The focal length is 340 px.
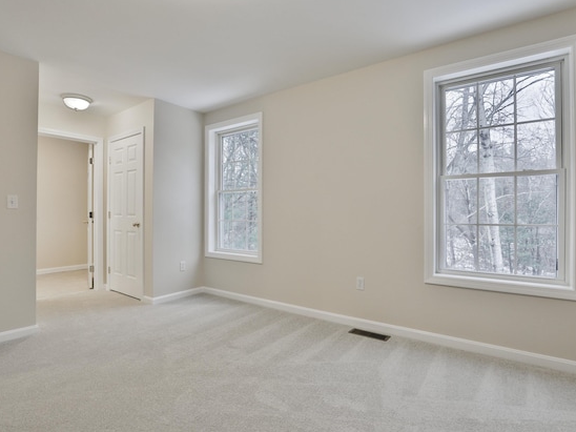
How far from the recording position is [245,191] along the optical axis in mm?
4256

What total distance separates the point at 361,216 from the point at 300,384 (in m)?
1.61

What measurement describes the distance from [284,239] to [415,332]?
1.59m

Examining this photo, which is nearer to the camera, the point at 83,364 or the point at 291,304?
the point at 83,364

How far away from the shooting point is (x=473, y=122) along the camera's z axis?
277 centimetres

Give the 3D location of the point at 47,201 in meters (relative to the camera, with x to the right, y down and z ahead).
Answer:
(-4.27, -0.26, 5.94)

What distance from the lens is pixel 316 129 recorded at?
350 cm

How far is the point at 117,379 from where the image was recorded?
2.18 meters

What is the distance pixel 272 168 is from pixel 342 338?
6.42 feet

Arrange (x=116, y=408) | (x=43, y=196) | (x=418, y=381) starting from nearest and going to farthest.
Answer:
1. (x=116, y=408)
2. (x=418, y=381)
3. (x=43, y=196)

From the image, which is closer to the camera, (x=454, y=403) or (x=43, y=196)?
(x=454, y=403)

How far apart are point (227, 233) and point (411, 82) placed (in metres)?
2.83

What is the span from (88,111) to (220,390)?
158 inches

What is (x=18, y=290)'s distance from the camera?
291 centimetres

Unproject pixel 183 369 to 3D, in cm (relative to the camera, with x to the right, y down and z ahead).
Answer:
(-72, 106, 234)

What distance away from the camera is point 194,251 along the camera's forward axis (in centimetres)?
450

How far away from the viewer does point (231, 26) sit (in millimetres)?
2471

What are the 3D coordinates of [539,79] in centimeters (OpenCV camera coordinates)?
(184, -100, 252)

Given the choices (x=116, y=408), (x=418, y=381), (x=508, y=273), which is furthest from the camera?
(x=508, y=273)

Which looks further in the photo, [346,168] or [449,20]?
[346,168]

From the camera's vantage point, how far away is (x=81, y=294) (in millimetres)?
4388

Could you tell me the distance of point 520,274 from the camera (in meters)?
2.58

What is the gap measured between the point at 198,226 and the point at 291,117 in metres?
1.94
